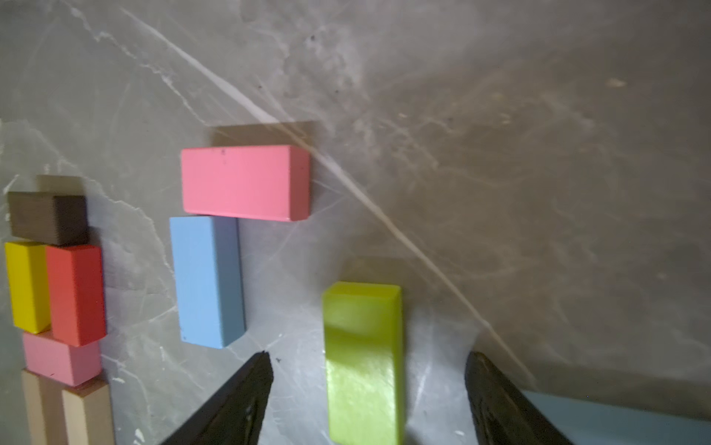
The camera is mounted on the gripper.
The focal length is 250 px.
> Is the light blue bar located at (593,424) higher or lower than the gripper's aim point in the wrist camera, and by what distance? Answer in metres. Roughly is fine. Tell me briefly.
0.01 m down relative to the gripper axis.
> Is the pink block located at (238,181) higher or lower than the gripper's aim point in the wrist camera, and by what distance? Answer in metres. Roughly is fine. Tell me briefly.
0.05 m up relative to the gripper axis.
> Is the green block located at (361,308) higher or lower than the gripper's aim point in the wrist camera, and by what distance? Answer in metres. Roughly is fine. Tell me briefly.
0.02 m up relative to the gripper axis.
> Is the light blue block located at (206,238) higher or lower than the gripper's aim point in the wrist camera, and by what distance? Answer in metres. Roughly is fine. Tell me briefly.
0.03 m up relative to the gripper axis.
> To grab the light blue block located at (206,238), do I steer left or right? Tell me briefly.
Left, as far as I can tell.
> Checking alignment with the pink block located at (238,181): does the arm go left or right? Tell me briefly.
Left!
